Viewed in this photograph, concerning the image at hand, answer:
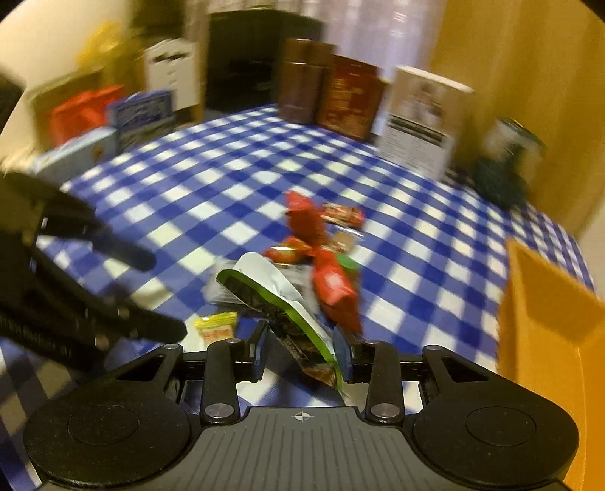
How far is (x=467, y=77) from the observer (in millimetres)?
416

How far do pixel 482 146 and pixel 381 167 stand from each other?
0.748 ft

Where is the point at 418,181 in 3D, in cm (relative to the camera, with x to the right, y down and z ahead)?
(20.2, -13.9, 44.4)

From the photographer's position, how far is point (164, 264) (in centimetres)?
23.3

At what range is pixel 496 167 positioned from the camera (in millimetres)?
408

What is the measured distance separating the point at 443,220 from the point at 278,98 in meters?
0.444

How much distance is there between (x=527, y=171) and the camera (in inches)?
14.89

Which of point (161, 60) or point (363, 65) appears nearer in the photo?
point (363, 65)

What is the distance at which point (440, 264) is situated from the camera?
0.290m

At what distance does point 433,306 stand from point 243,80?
861 millimetres

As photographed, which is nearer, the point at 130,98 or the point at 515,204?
the point at 515,204

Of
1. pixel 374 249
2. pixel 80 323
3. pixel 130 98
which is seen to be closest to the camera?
pixel 80 323

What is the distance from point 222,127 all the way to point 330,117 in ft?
0.735

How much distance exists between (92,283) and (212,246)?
12.2 cm

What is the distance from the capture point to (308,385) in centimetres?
17.5

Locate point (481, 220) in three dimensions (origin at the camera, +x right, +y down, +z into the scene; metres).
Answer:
(0.293, -0.067, 0.388)

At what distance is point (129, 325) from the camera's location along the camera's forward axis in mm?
113

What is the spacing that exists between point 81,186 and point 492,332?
0.535 meters

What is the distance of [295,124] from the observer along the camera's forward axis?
55.7 cm

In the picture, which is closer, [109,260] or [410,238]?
[109,260]

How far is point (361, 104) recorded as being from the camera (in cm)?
48.8

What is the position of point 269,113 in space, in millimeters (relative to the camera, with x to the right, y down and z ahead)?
(-73, -347, 597)

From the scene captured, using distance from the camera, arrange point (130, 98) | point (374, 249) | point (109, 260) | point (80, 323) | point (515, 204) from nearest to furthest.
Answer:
point (80, 323) → point (109, 260) → point (374, 249) → point (515, 204) → point (130, 98)
